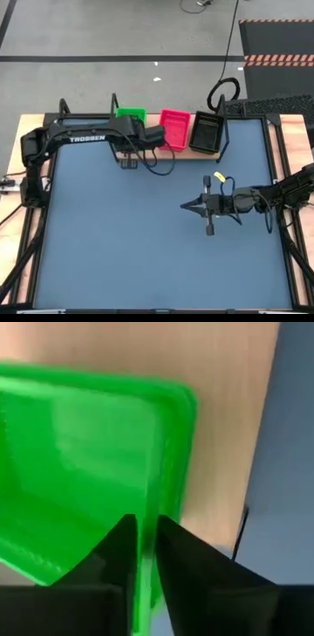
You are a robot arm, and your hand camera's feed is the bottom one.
1. Is the green basket at column 39, row 470 located at the right of the gripper, in this picture?
Options: No | Yes
No
2. would 15 cm of forward travel leave the gripper short of the green basket at column 39, row 470
Options: No | Yes
No
